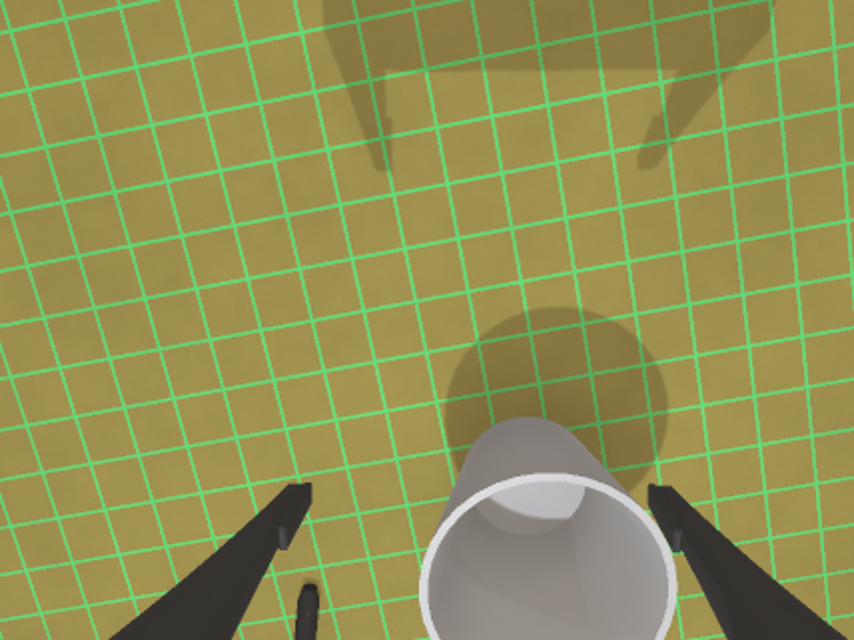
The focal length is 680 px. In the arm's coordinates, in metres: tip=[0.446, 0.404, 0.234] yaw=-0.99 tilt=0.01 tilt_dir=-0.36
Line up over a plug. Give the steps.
Plug: pixel (306, 623)
Where the gripper would land: (477, 344)
Error right in the image ≈ -0.087 m
Error up in the image ≈ -0.143 m
Image right, in the arm's axes = (cos(yaw), sin(yaw)) = (cos(-0.99), sin(-0.99)) = (0.549, -0.836)
Image up, in the arm's axes = (-sin(yaw), cos(yaw)) = (0.836, 0.549)
Move = error right · image right + error up · image up = -0.087 · (0.549, -0.836) + (-0.143) · (0.836, 0.549) = (-0.167, -0.006) m
Goal = tip + move = (0.446, 0.404) + (-0.167, -0.006) = (0.279, 0.398) m
Length of the move = √((-0.167)² + (-0.006)²) = 0.167 m
Lined up before the move (within 0.02 m)? 0.167 ≥ 0.02, so no
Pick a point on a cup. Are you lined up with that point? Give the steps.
Cup: pixel (543, 559)
Where the gripper would land: (477, 344)
Error right in the image ≈ 0.032 m
Error up in the image ≈ -0.100 m
Image right, in the arm's axes = (cos(yaw), sin(yaw)) = (cos(-0.99), sin(-0.99)) = (0.549, -0.836)
Image up, in the arm's axes = (-sin(yaw), cos(yaw)) = (0.836, 0.549)
Move = error right · image right + error up · image up = 0.032 · (0.549, -0.836) + (-0.100) · (0.836, 0.549) = (-0.066, -0.082) m
Goal = tip + move = (0.446, 0.404) + (-0.066, -0.082) = (0.380, 0.322) m
Length of the move = √((-0.066)² + (-0.082)²) = 0.105 m
Lined up (within 0.02 m)? 0.105 ≥ 0.02, so no
